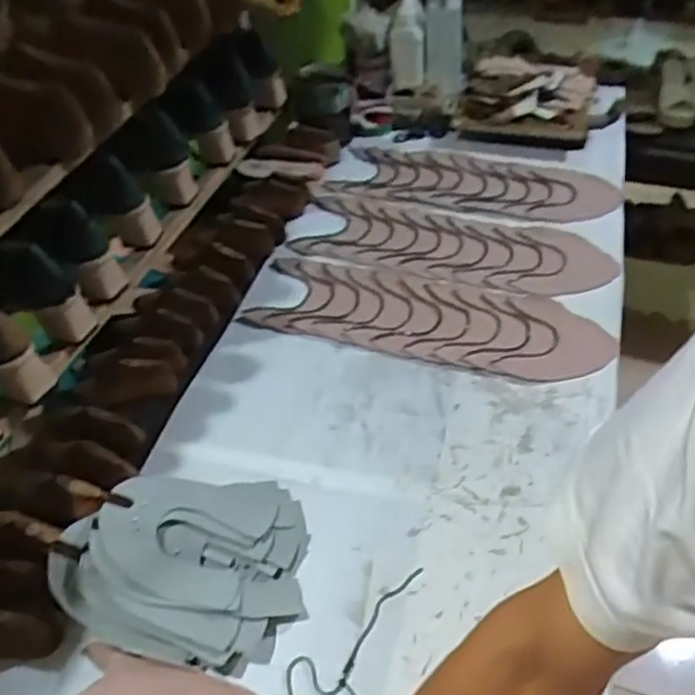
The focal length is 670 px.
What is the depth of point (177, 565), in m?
0.657
